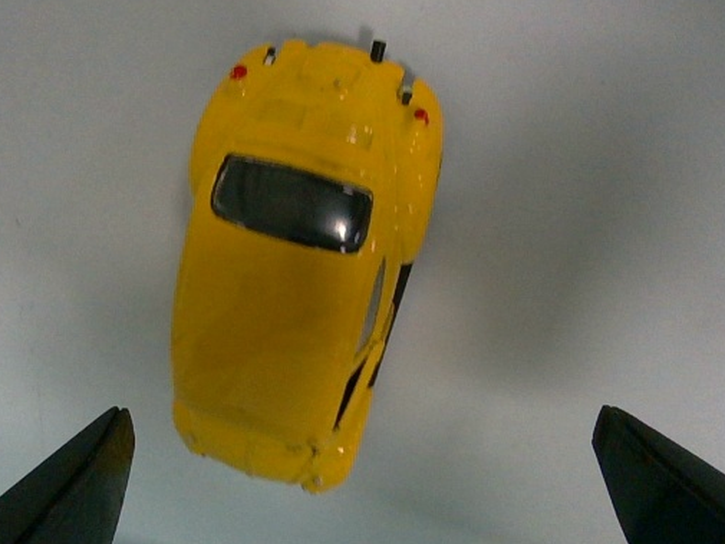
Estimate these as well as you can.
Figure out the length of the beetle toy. 0.086 m
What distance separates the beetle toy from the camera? 0.088 m
